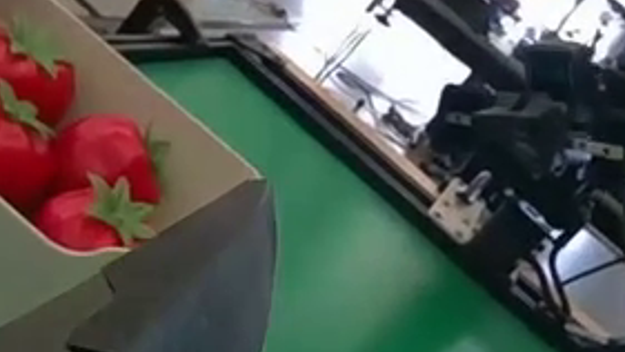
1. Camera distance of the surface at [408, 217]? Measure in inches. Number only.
30.3
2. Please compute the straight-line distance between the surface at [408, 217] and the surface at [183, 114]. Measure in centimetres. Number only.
38.8
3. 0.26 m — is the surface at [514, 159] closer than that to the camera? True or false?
false
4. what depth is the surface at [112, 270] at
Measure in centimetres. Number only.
7.8
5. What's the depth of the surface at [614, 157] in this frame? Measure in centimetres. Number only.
54.1
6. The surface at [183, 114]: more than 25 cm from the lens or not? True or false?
true
